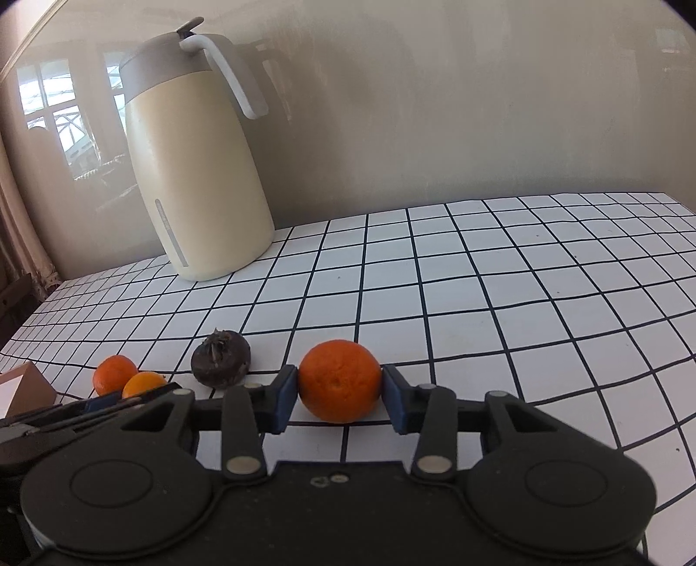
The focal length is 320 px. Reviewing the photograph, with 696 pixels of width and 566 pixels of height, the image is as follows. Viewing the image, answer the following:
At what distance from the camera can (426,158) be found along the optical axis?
365 millimetres

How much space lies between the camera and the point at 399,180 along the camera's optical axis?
0.39 metres

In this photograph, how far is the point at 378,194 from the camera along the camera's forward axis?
40.0 cm

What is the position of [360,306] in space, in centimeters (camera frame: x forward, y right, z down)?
(24.6, 1.6, 0.8)

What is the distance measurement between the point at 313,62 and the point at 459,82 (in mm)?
175

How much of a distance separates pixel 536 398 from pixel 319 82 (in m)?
0.38

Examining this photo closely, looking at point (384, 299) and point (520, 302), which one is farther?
point (384, 299)

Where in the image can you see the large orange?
(340,381)

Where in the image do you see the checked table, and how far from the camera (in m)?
(522, 270), 0.233 m

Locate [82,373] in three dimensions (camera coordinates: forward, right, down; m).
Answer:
(0.251, -0.266, 0.080)

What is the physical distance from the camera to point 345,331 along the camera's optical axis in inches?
8.92

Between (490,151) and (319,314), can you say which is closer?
(319,314)

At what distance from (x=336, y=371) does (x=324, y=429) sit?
0.173 ft

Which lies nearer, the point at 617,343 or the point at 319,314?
the point at 617,343

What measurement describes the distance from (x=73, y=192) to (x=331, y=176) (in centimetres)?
50.8

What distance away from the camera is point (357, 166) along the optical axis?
38.4cm

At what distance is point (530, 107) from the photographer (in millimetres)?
302

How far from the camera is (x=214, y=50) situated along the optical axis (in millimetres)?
216

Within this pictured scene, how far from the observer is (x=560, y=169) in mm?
336
